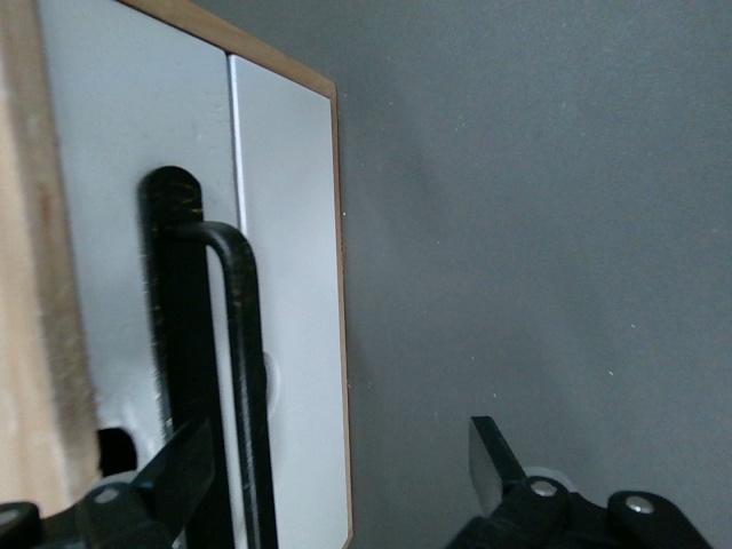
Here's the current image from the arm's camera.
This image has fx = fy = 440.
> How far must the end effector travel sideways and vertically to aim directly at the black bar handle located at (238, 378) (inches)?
Left: 1.5 in / up: 1.0 in
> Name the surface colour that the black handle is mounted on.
White or light grey
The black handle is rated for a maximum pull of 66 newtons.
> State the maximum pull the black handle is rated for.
The black handle is rated for a maximum pull of 66 newtons.
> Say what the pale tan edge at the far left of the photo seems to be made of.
It seems to be made of wood.
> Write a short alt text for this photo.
Robot gripper near a black handle
